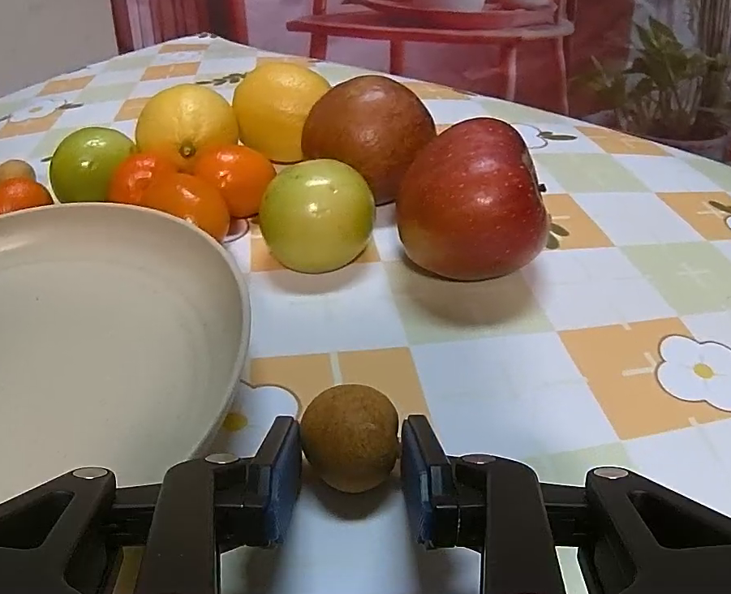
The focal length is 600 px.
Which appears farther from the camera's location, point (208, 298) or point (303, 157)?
point (303, 157)

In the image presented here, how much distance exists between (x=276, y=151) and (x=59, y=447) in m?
0.208

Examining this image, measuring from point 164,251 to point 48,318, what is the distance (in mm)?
55

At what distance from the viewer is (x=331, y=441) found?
0.445ft

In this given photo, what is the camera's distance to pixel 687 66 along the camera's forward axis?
3.080 feet

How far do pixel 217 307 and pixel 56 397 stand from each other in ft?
0.215

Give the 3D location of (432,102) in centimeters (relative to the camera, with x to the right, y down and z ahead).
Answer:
(5.0, -14.6, 43.9)

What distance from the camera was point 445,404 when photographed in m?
0.191

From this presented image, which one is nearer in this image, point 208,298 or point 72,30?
point 208,298

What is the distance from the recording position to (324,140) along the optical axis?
278 millimetres

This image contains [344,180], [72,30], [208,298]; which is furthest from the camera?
[72,30]

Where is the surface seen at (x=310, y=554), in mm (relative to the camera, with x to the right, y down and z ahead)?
(-14, 67, 147)

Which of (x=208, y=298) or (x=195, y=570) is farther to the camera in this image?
(x=208, y=298)

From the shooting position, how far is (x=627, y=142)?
0.379 metres

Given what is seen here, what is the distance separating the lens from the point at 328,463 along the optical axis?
0.137 meters

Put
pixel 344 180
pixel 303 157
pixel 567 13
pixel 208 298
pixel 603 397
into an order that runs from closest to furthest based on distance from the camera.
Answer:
1. pixel 603 397
2. pixel 208 298
3. pixel 344 180
4. pixel 303 157
5. pixel 567 13

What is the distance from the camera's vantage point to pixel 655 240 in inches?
10.67

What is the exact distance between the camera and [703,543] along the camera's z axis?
0.070m

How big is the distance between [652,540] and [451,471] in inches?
1.70

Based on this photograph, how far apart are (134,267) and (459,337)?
134 mm

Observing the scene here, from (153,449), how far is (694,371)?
186 mm

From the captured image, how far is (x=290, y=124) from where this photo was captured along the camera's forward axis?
12.37 inches

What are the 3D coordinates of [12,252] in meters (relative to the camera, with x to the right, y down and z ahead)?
(-0.161, -0.020, 0.243)
